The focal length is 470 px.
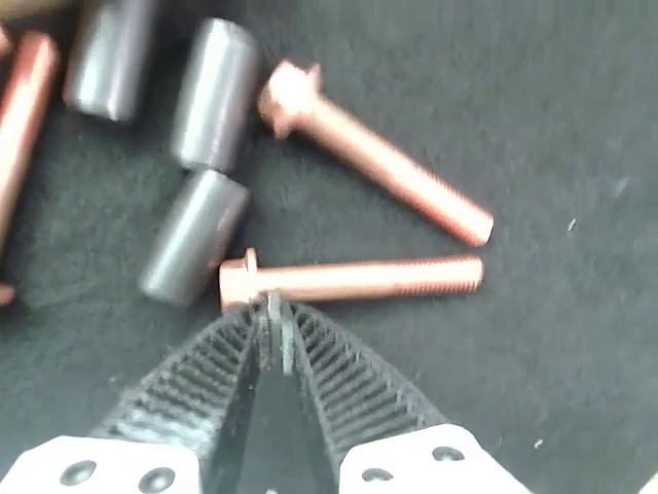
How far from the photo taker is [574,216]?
6.17 inches

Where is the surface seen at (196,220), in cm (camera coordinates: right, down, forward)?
(-3.3, -0.5, 12.6)

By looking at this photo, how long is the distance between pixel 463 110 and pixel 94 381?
14.1cm

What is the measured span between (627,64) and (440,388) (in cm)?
12.3

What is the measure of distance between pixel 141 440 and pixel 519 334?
0.127 m

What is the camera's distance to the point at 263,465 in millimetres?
154

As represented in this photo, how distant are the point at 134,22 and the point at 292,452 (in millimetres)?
136

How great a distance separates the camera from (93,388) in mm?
143

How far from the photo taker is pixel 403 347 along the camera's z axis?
15.5 centimetres

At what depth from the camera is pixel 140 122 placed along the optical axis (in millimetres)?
136

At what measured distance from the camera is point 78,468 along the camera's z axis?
70 millimetres

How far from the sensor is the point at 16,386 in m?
0.140

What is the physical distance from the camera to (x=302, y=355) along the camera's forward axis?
0.350 feet

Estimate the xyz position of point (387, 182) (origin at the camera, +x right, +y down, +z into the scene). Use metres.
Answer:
(0.021, -0.018, 0.143)

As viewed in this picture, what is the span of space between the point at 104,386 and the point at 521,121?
0.507 ft

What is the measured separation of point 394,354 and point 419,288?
25mm

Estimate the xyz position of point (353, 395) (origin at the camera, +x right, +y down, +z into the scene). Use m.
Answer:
(0.007, 0.031, 0.094)

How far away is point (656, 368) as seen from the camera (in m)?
0.167
